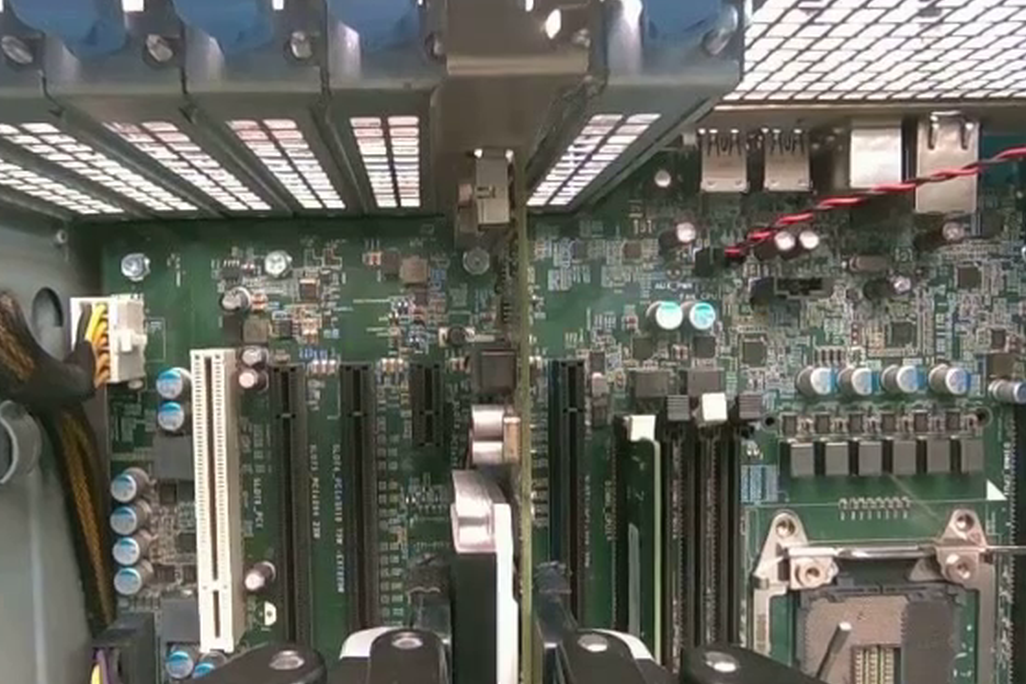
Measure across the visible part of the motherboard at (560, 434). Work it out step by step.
Physical size ≈ 27.6 cm
Endpoints: (109, 409), (1014, 461)
Size in the image = √((1014 − 109)² + (461 − 409)²) = 906 px
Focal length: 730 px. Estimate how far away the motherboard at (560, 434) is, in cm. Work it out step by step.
Distance = focal length × physical size ÷ size in the image = 730 × 27.6 ÷ 906 = 22.2 cm
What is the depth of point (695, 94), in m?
0.111
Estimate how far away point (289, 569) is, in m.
0.215
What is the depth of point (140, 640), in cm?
20.4
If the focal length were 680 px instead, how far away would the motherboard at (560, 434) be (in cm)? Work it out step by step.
Distance = focal length × physical size ÷ size in the image = 680 × 27.6 ÷ 906 = 20.7 cm
